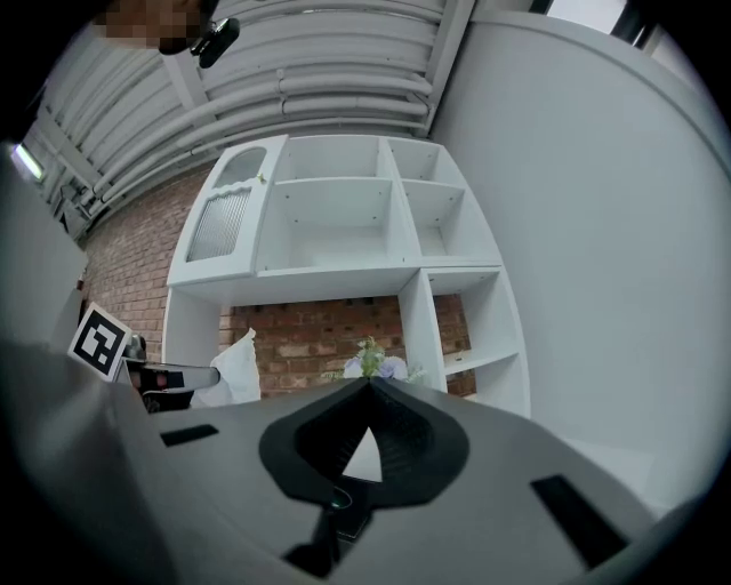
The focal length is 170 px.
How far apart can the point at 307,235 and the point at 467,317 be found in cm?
70.6

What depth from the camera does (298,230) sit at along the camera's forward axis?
0.671 meters

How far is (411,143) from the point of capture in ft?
1.981

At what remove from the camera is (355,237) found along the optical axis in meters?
0.690

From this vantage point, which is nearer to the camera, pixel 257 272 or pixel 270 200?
pixel 257 272

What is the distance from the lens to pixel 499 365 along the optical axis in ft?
1.418

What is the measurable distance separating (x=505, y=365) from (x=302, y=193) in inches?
32.73

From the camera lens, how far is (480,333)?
1.714ft

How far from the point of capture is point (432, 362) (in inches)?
14.72

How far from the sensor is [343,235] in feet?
2.251

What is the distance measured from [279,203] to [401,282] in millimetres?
479

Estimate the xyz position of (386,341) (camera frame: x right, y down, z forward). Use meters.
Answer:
(0.070, 0.181, 0.642)

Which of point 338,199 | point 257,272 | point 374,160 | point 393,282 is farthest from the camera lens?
point 374,160

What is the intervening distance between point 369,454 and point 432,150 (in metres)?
1.154

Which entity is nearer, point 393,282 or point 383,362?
point 383,362

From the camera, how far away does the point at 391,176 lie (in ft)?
1.668

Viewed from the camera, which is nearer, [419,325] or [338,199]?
[419,325]

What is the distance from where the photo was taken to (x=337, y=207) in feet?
1.926

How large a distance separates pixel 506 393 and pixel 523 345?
0.159 m

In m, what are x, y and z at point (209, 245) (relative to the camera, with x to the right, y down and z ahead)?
(-0.441, -0.135, 0.370)

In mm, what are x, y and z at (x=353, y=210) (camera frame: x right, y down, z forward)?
(-56, -313, 613)

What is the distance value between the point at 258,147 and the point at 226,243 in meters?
0.466

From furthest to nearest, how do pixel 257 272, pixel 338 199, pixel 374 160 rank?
pixel 374 160
pixel 338 199
pixel 257 272
